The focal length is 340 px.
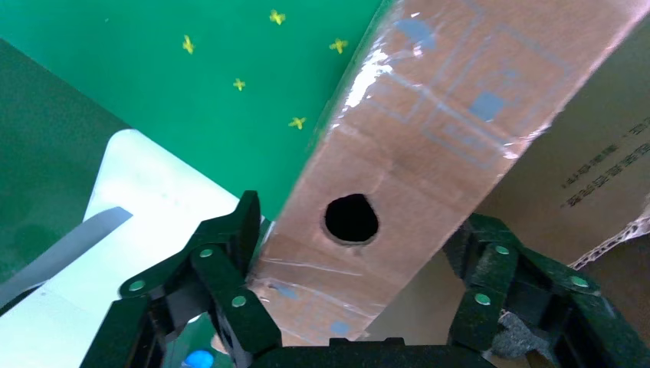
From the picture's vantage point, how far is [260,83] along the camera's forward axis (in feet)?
1.057

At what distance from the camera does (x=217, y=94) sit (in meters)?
0.337

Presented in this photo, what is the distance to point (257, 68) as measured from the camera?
0.315m

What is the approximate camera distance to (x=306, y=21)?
0.287 metres

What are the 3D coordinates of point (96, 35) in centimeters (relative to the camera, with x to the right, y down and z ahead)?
(-23.2, -15.3, 33.3)

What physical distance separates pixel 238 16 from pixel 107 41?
147 millimetres

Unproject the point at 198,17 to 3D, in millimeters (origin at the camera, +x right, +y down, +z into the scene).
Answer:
(-118, -156, 303)

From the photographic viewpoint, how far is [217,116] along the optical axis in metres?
0.349

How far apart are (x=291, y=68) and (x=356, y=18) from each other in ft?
0.237

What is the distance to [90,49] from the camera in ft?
1.120

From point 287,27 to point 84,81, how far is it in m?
0.241

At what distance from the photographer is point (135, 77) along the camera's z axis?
0.347 metres

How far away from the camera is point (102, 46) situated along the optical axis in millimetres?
337

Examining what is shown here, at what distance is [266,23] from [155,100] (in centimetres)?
15.2

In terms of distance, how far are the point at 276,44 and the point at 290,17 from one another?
0.027 m

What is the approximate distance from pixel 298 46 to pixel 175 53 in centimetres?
12.5

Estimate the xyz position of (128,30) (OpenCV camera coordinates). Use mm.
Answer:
(-194, -154, 323)

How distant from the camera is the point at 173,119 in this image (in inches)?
14.22
